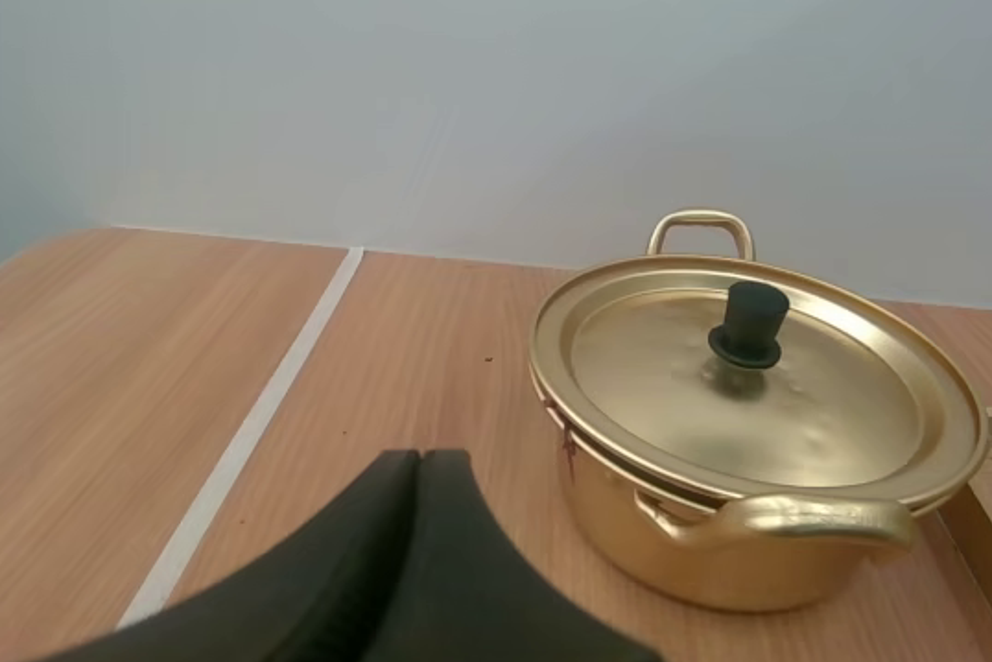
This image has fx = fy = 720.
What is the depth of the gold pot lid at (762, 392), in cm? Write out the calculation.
Physical span ≈ 16.7 cm
Endpoints: (576, 277), (935, 499)
Apparent span = √((935 − 576)² + (499 − 277)²) = 422 px
Depth = focal length × physical span ÷ apparent span = 720 × 16.7 ÷ 422 = 28.5 cm
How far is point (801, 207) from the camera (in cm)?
46.1
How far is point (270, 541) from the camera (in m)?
0.28
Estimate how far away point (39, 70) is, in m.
0.46
